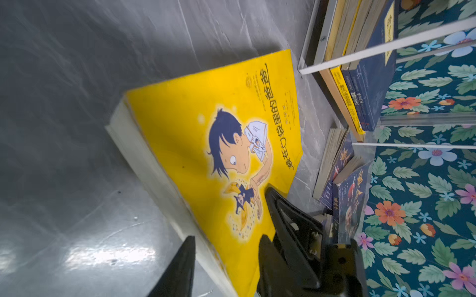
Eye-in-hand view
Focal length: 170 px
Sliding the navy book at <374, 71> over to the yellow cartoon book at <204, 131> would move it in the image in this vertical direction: down.
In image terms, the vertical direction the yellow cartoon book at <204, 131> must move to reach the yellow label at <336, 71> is up.
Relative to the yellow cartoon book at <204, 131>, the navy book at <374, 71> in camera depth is farther.
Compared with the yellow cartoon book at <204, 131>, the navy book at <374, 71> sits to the right in the photo.
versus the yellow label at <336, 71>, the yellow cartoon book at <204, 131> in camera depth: closer
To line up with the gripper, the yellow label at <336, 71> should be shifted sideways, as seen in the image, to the left.
